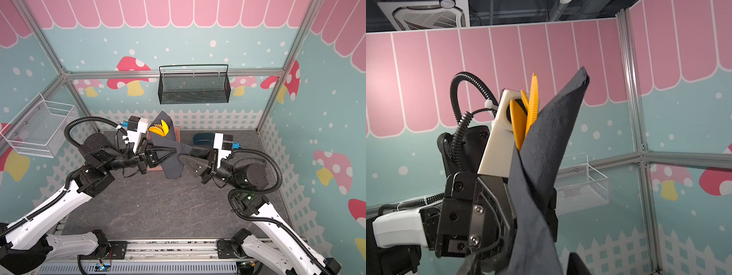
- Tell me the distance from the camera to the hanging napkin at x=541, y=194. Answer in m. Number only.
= 0.105
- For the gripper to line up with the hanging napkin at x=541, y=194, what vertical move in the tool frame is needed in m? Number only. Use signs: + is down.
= -0.020
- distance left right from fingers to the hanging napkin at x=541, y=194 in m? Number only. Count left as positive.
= -0.010
